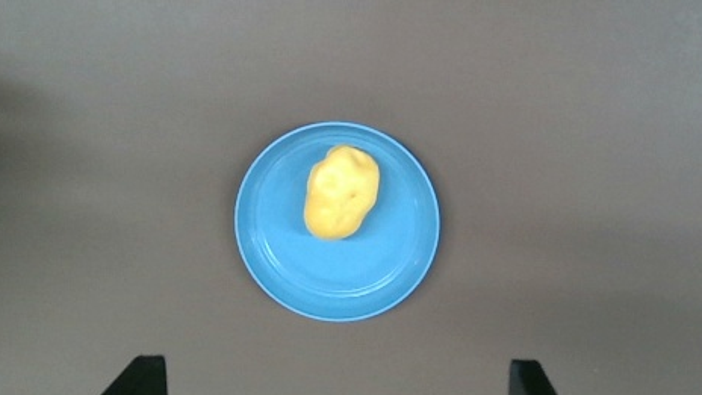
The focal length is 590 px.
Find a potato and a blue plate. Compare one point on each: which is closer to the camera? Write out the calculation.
Potato: pixel (342, 194), depth ~ 53.3 cm
Blue plate: pixel (395, 262), depth ~ 59.4 cm
Depths: 53.3 < 59.4
Answer: potato
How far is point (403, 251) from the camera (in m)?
0.591
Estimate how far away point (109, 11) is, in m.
0.570
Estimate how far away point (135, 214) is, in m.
0.600
